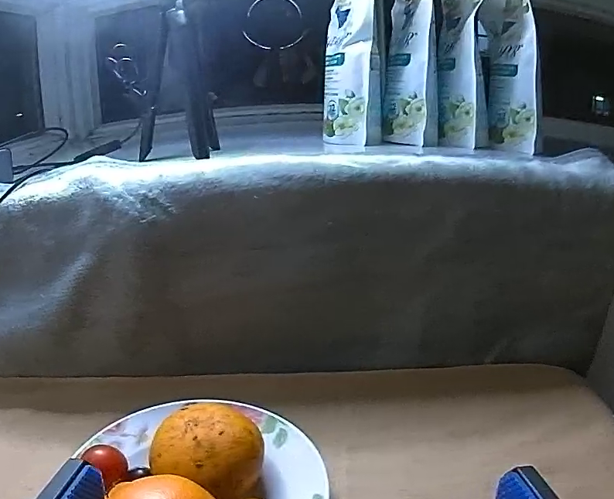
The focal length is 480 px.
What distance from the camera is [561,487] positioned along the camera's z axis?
10.41 inches

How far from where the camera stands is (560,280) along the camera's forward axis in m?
0.356

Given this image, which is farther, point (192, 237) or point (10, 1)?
point (10, 1)

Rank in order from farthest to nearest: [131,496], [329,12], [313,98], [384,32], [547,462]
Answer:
[313,98], [329,12], [384,32], [547,462], [131,496]

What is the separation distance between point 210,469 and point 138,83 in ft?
1.180

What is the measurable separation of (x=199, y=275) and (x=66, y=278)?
0.365 feet

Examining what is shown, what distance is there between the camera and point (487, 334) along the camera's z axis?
377 mm

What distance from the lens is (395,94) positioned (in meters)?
0.497

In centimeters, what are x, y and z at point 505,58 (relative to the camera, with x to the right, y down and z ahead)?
(21.7, -22.0, 47.0)

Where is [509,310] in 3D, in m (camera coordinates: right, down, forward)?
(0.168, 0.046, 0.368)

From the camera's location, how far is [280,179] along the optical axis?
341 mm

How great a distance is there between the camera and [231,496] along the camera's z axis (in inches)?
9.80

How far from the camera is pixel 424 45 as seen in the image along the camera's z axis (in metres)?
0.455

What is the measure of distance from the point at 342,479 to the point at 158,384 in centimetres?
17.7

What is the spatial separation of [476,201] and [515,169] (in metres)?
0.044

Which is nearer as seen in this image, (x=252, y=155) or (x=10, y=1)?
(x=252, y=155)

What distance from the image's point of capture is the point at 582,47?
95.8 centimetres

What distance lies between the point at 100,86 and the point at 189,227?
0.912m

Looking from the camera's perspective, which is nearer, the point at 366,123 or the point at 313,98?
the point at 366,123

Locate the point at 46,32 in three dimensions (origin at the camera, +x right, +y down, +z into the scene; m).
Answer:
(-0.594, -0.538, 0.917)

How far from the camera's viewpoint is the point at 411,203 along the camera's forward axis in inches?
13.47

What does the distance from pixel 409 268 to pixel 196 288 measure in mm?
163

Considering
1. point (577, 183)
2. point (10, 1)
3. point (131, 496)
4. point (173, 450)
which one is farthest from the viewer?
point (10, 1)
